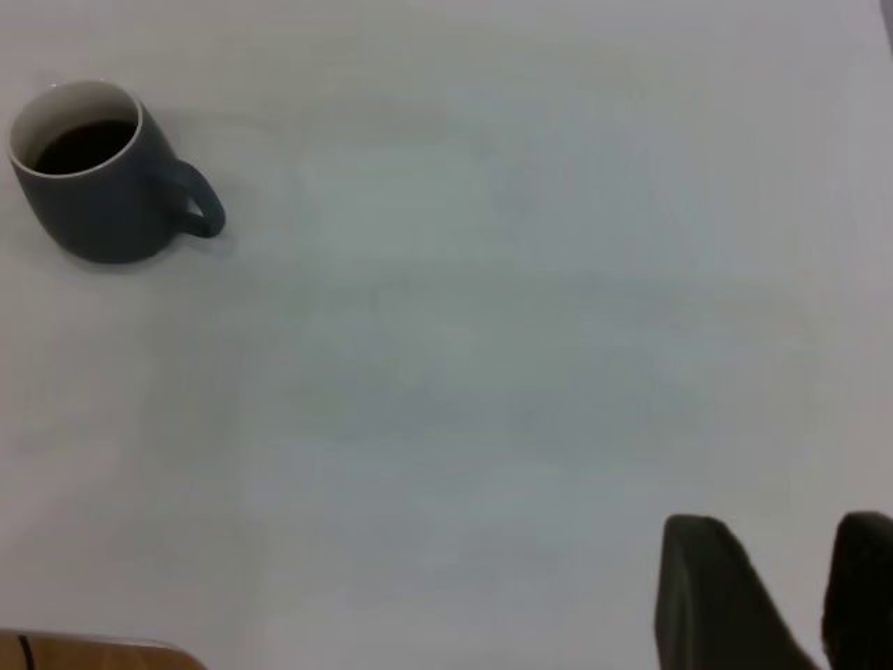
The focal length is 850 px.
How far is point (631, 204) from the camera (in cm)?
60.1
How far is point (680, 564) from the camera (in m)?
0.11
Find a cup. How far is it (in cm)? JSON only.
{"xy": [105, 196], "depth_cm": 51.6}
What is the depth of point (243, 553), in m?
0.48
